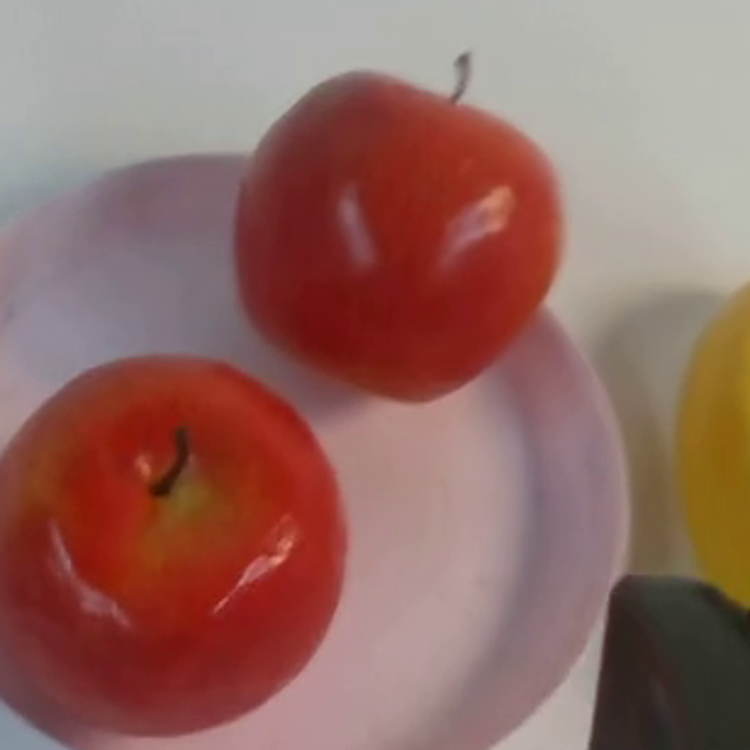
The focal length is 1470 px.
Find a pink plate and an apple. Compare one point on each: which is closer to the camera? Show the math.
Pink plate: at (485, 493), depth ~ 38.0 cm
Apple: at (161, 551), depth ~ 28.5 cm
Compare the depths: 28.5 < 38.0
Closer: apple
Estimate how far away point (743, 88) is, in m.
0.470
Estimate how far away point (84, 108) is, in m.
0.440
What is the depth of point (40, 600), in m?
0.291
